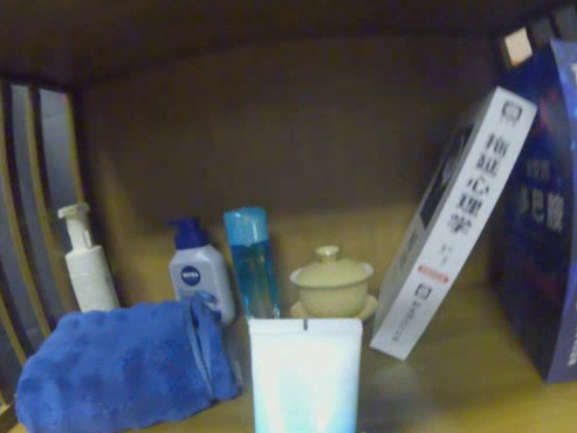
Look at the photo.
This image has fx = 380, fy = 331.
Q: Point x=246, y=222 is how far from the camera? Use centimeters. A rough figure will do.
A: 37 cm
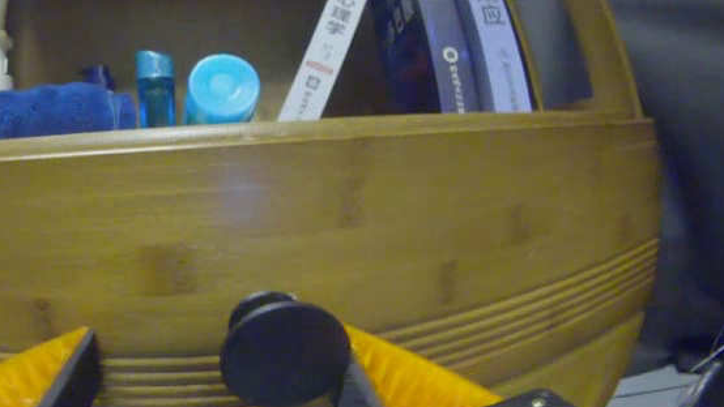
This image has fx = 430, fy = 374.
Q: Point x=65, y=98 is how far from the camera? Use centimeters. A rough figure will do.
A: 23 cm
